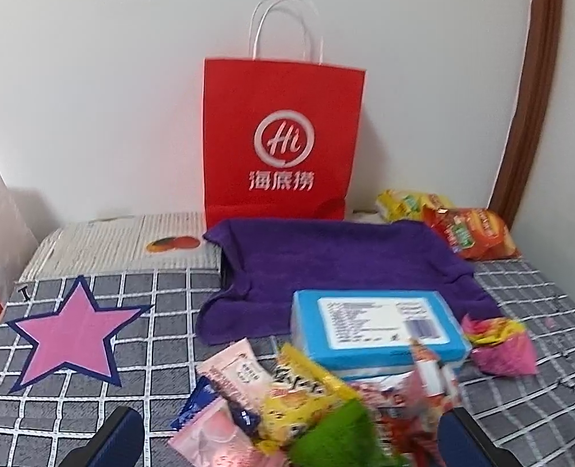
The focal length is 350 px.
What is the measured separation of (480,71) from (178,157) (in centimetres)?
62.7

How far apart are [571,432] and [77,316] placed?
56.7 cm

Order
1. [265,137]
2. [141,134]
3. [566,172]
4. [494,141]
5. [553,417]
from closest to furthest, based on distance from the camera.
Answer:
1. [553,417]
2. [265,137]
3. [141,134]
4. [566,172]
5. [494,141]

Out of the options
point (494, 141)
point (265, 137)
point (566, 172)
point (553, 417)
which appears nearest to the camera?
point (553, 417)

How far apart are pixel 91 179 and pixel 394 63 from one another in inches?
22.55

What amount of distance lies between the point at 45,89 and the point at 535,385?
81.0 cm

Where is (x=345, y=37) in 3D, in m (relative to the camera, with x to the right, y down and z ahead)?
(0.096, -0.347, 0.542)

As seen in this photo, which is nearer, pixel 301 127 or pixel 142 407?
pixel 142 407

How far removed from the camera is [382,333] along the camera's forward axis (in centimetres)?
28.6

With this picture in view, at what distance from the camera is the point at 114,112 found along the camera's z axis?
0.512 meters

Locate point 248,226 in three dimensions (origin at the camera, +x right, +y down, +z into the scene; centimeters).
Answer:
(-5.6, -1.1, 51.1)

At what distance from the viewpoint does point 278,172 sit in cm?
51.8

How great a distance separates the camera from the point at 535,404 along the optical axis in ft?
0.909

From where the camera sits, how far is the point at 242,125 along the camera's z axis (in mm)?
474

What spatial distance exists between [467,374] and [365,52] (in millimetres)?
533

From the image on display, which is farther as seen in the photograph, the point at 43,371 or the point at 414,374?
the point at 43,371

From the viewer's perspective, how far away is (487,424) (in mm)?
257

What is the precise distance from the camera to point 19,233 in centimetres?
46.9

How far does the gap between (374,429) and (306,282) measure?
259 millimetres

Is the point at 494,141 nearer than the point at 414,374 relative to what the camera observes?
No

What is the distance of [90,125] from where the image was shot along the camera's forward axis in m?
0.509

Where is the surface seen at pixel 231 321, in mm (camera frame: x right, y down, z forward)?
(-55, 85, 336)

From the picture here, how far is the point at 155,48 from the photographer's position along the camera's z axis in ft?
1.580
